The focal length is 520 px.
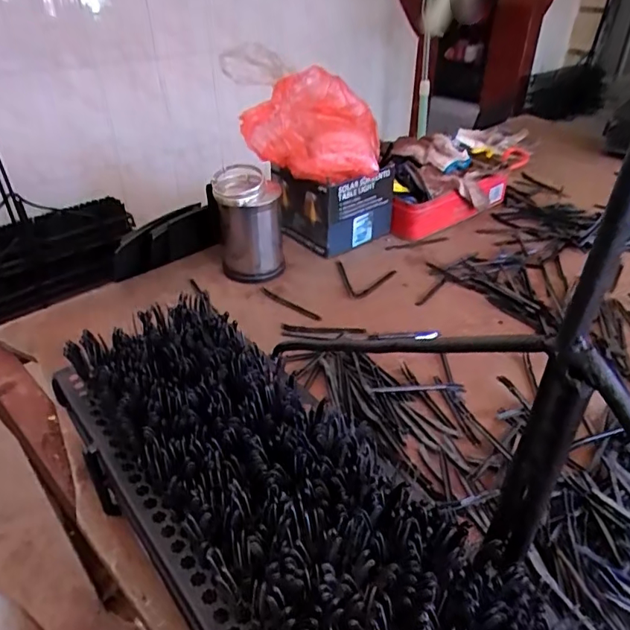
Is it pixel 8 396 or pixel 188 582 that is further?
pixel 8 396

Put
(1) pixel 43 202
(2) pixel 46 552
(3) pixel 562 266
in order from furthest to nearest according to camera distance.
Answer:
1. (1) pixel 43 202
2. (2) pixel 46 552
3. (3) pixel 562 266

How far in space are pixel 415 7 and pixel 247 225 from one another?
1643 mm

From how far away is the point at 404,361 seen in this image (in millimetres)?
542

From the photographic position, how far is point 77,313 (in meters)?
0.601

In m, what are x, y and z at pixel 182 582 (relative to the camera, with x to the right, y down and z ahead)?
(-0.072, 0.145, 0.280)

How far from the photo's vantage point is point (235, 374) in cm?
36.3

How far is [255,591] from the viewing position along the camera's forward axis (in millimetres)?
247

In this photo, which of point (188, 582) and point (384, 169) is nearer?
point (188, 582)

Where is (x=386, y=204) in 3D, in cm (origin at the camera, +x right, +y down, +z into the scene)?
(10.4, -16.0, 74.8)

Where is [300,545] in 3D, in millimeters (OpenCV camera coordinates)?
(-7, 116, 260)

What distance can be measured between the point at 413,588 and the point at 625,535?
209mm

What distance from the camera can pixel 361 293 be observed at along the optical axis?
657 mm

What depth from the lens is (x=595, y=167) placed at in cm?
98.4

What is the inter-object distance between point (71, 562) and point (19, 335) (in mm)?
556

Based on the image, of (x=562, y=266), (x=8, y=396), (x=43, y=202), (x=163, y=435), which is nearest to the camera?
(x=163, y=435)

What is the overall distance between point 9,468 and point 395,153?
98.1 cm

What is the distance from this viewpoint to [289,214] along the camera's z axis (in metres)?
0.731

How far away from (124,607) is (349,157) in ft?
2.582

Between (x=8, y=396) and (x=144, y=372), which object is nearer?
(x=144, y=372)

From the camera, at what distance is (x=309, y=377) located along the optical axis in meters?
0.529

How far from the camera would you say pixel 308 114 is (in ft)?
2.167

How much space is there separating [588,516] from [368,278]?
14.98 inches
